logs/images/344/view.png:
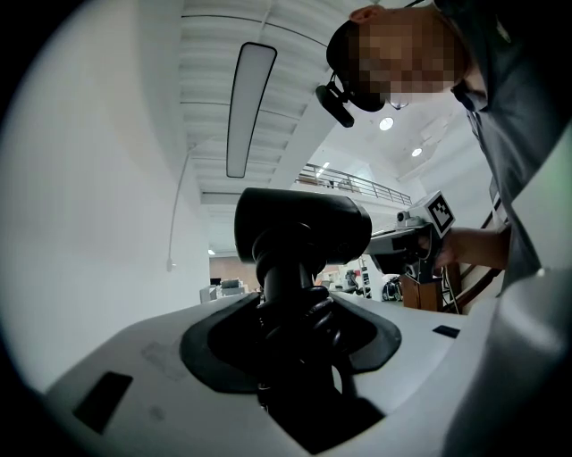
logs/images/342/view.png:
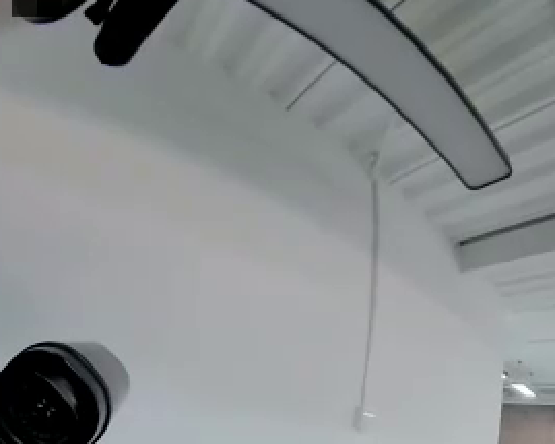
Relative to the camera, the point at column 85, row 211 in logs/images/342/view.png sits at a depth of 2.3 feet.
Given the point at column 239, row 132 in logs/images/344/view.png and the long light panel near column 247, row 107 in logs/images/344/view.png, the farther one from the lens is the point at column 239, row 132 in logs/images/344/view.png.
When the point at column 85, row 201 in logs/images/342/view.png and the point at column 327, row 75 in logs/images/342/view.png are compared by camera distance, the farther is the point at column 327, row 75 in logs/images/342/view.png.
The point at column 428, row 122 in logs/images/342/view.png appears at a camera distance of 3.0 feet.
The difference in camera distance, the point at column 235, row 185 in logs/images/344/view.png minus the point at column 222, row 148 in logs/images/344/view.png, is 2.0 feet.
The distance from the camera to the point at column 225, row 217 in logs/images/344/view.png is 8.5 feet.
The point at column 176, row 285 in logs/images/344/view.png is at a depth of 2.8 feet.
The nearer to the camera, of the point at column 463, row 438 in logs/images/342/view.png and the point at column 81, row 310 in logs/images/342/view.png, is the point at column 81, row 310 in logs/images/342/view.png.
